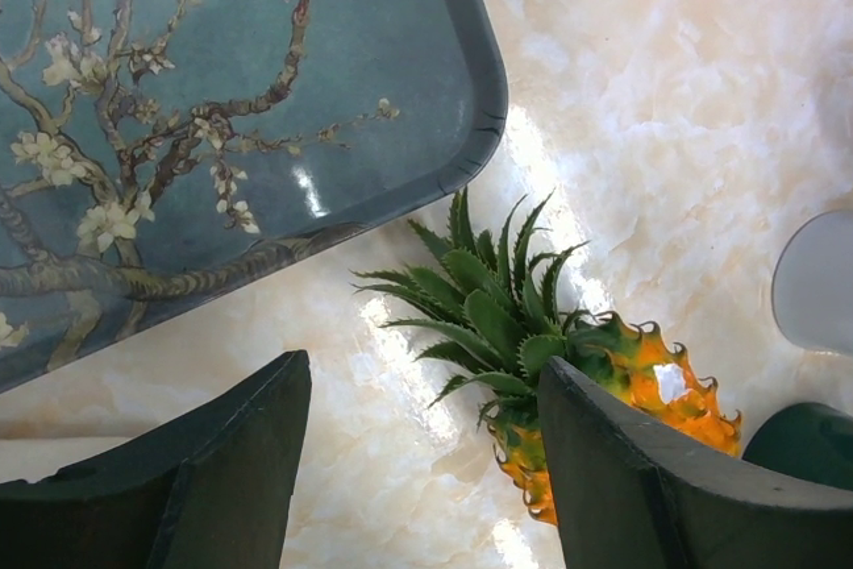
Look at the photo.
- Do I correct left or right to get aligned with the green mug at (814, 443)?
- right
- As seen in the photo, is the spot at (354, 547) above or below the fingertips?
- below
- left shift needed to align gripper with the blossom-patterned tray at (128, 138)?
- yes
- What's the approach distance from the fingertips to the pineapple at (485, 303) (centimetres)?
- 5.9 centimetres
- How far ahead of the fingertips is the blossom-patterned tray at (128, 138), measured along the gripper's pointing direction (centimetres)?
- 12.2 centimetres
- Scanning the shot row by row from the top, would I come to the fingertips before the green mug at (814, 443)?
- yes
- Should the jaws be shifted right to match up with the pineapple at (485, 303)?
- yes
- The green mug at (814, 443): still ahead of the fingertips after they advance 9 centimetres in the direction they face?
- no
